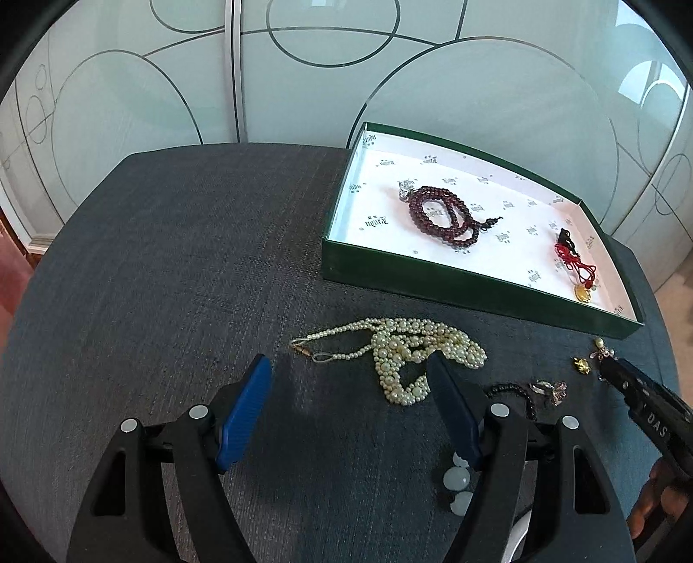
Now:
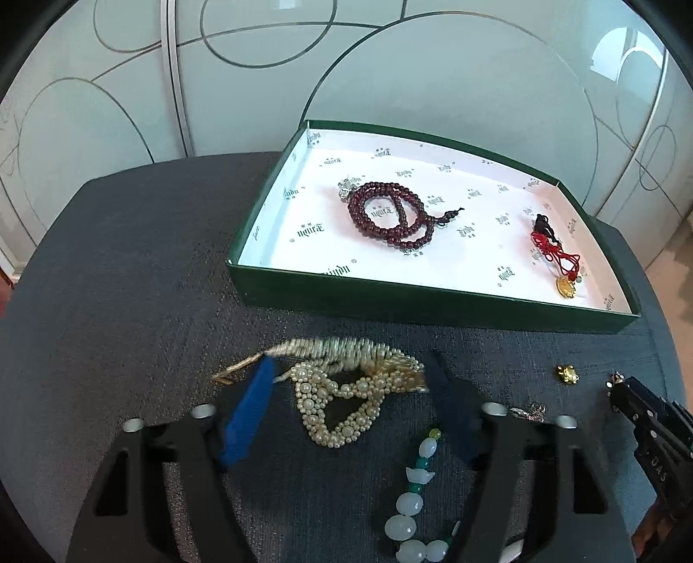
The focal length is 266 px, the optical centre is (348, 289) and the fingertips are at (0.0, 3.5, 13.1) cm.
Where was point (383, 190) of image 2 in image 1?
[437, 194]
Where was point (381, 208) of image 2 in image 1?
[434, 210]
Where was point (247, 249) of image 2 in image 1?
[332, 230]
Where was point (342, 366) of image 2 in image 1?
[412, 336]
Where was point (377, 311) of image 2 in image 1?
[437, 293]
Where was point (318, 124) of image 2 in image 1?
[376, 128]
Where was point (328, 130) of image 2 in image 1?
[384, 133]
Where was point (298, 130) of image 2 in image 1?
[359, 131]
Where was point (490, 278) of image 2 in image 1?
[522, 279]
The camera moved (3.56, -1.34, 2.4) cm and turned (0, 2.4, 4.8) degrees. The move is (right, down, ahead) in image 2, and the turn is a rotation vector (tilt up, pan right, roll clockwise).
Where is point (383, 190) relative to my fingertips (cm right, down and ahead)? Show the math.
Match in image 1: (437, 194)
Lens distortion: too large to triangulate
Estimated depth ≈ 20.5 cm
Right of the camera ≈ 2.9 cm
Down from the camera ≈ -8.0 cm
From the fingertips = (right, down, depth) - fingertips = (2.9, -8.0, 20.5) - (0.0, 3.5, 13.1) = (2.9, -11.5, 7.4) cm
If I closed now, would that point be between the fingertips? no
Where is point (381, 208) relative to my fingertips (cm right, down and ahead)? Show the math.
Match in image 1: (434, 210)
Lens distortion: too large to triangulate
Estimated depth ≈ 20.6 cm
Right of the camera ≈ 2.7 cm
Down from the camera ≈ -6.5 cm
From the fingertips = (right, down, depth) - fingertips = (2.7, -6.5, 20.6) - (0.0, 3.5, 13.1) = (2.7, -10.0, 7.5) cm
If I closed now, would that point be between the fingertips? no
